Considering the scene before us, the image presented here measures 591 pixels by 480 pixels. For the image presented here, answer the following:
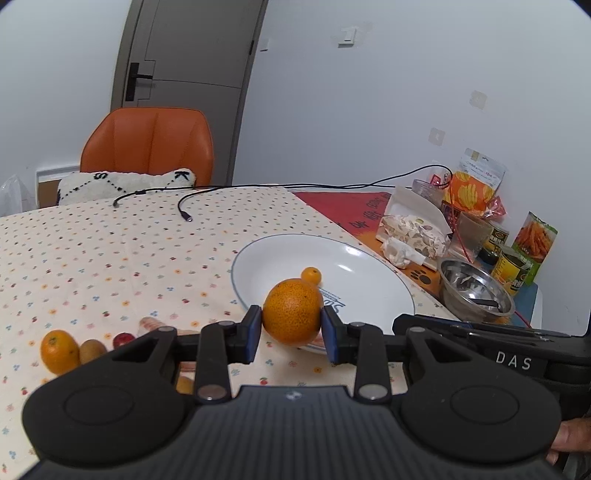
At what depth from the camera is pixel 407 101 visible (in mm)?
830

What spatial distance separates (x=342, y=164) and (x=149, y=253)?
96.2 cm

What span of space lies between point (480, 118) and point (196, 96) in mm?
1549

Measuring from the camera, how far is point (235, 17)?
1284 mm

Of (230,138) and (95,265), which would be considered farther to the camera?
(230,138)

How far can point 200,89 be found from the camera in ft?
4.760

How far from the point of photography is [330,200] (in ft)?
2.241

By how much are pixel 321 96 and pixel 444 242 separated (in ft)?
3.280

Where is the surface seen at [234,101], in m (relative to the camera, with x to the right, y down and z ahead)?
(-0.398, -0.974, 1.632)

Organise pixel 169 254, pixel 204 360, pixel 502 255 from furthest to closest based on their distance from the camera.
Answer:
pixel 502 255 → pixel 169 254 → pixel 204 360

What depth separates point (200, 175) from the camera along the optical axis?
811 mm

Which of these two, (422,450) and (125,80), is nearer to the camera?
(422,450)

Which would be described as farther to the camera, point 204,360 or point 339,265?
point 339,265

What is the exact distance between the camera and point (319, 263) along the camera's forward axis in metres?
0.372

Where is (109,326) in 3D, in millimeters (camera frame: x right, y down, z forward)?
(-177, 77, 213)

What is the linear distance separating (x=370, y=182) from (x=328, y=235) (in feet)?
2.077

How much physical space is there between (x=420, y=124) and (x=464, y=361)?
95.8 cm

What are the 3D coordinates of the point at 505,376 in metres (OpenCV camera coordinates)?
(0.058, 0.036, 0.052)

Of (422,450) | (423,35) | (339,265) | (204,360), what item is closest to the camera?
(422,450)

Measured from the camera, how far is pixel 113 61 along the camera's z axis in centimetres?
103.4

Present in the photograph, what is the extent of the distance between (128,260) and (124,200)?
0.217m

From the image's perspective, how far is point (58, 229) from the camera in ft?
1.046

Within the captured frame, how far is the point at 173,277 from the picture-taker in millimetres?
301
